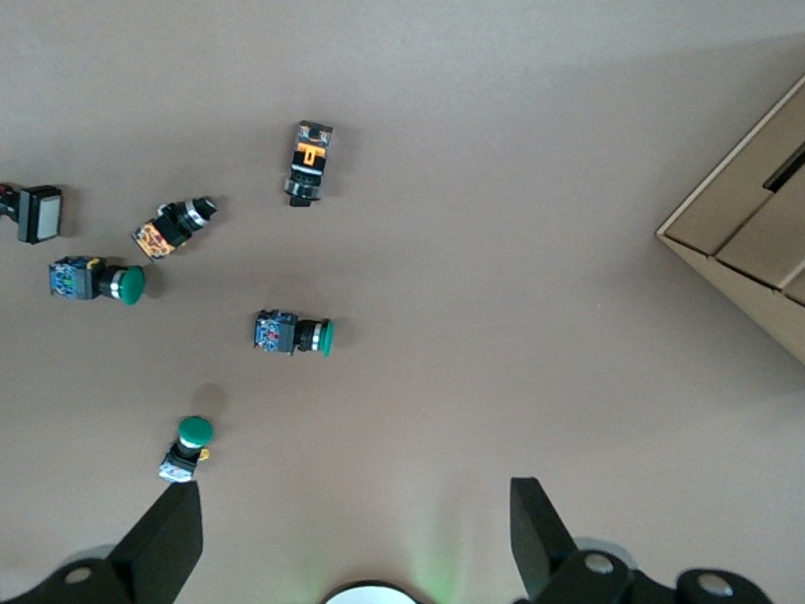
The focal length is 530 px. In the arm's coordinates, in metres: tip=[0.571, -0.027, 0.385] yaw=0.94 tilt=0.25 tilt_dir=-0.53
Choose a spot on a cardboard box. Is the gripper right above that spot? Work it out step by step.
Cardboard box: pixel (762, 260)
Spot straight below the gripper: (365, 218)
Gap right in the picture: about 0.312 m
Gap up in the picture: about -0.009 m
Picture right, in the arm's axes = (cos(yaw), sin(yaw)) = (cos(0.94), sin(0.94)) = (0.590, 0.808)
Picture up, in the arm's axes = (-sin(yaw), cos(yaw)) = (-0.808, 0.590)
Move = gap right * picture right + gap up * picture up = 0.312 * (0.590, 0.808) + (-0.009) * (-0.808, 0.590) = (0.191, 0.247) m
Target = tip + move = (0.571, -0.027) + (0.191, 0.247) = (0.762, 0.220) m
Length of the move = sqrt(0.191^2 + 0.247^2) = 0.312 m
Lined up (within 0.02 m)? 0.312 >= 0.02, so no
